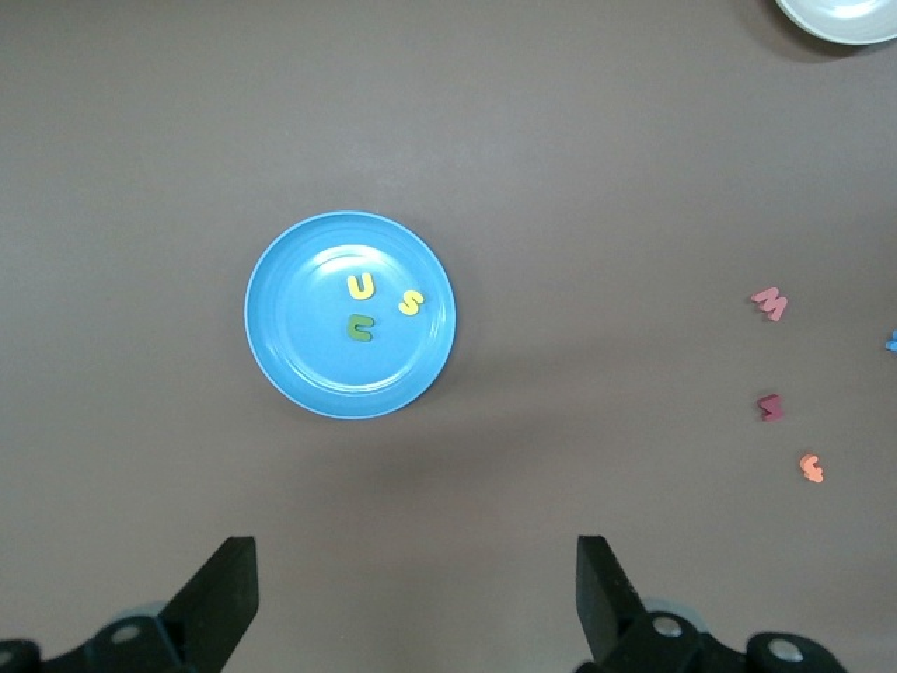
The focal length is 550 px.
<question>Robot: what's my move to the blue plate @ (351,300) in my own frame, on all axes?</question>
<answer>8.9 centimetres to the left, 7.1 centimetres up and 36.9 centimetres forward, relative to the hand.</answer>
